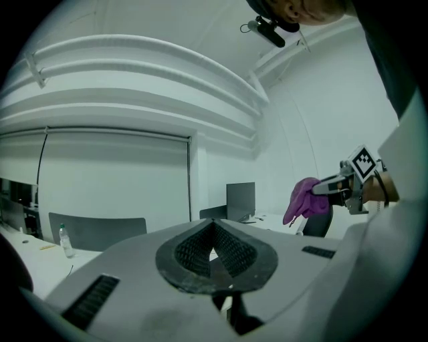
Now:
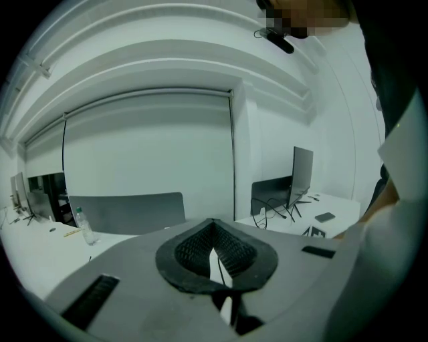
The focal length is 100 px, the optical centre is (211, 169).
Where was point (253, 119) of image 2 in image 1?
[202, 162]
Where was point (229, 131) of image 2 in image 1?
[185, 169]
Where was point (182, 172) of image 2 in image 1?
[146, 201]
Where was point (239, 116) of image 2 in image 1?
[193, 159]
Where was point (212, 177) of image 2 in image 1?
[171, 206]
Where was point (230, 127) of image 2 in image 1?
[186, 166]
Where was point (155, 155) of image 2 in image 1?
[124, 187]
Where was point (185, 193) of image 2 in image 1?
[147, 219]
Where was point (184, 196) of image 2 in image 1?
[146, 221]
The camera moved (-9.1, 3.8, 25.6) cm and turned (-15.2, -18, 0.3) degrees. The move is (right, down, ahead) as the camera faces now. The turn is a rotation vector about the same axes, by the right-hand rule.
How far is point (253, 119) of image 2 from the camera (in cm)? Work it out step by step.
Match in image 1: (202, 162)
Lens distortion: too large to triangulate
Estimated depth ≈ 64.8 cm
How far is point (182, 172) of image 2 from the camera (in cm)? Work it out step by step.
Match in image 1: (146, 201)
Lens distortion: too large to triangulate
Estimated depth ≈ 75.1 cm
